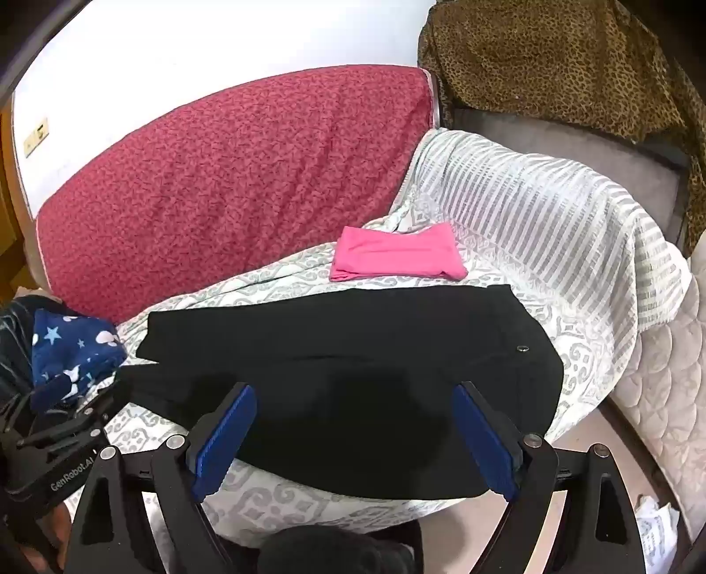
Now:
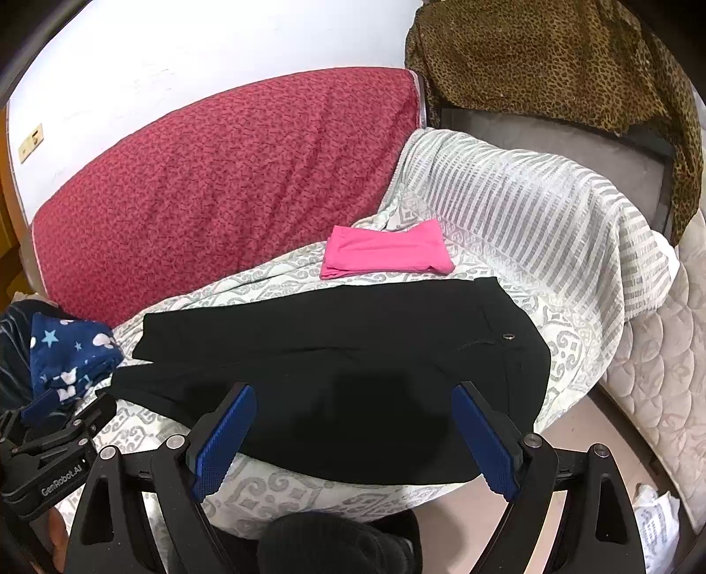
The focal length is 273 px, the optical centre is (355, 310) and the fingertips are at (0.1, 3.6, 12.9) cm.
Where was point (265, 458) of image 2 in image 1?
[271, 468]
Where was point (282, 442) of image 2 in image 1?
[282, 445]
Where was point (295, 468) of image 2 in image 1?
[301, 480]
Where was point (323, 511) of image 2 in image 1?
[328, 524]
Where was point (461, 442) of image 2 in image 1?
[461, 443]
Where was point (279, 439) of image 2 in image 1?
[279, 441]
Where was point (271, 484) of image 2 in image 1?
[277, 495]
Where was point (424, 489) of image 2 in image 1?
[430, 502]
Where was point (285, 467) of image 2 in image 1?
[290, 478]
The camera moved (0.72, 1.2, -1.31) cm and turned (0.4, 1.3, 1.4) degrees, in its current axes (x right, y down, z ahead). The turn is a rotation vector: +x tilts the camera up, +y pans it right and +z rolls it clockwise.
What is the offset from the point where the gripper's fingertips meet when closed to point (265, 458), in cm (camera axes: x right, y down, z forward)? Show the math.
Same point in image 1: (271, 468)
Lens distortion: too large to triangulate
Depth ~ 27.4 cm
Right of the camera ~ -10.6 cm
Down from the camera ~ 17.3 cm
Offset = (right, down, depth) - fingertips = (-10.6, 17.3, 27.4) - (0.1, 3.6, 12.9) = (-10.7, 13.7, 14.5) cm
Between the fingers? no
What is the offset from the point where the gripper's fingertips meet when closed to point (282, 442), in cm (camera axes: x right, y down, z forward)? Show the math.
Same point in image 1: (282, 445)
Lens distortion: too large to triangulate
Depth ~ 29.0 cm
Right of the camera ~ -8.7 cm
Down from the camera ~ 15.7 cm
Offset = (right, down, depth) - fingertips = (-8.7, 15.7, 29.0) - (0.1, 3.6, 12.9) = (-8.8, 12.1, 16.1) cm
Between the fingers? no
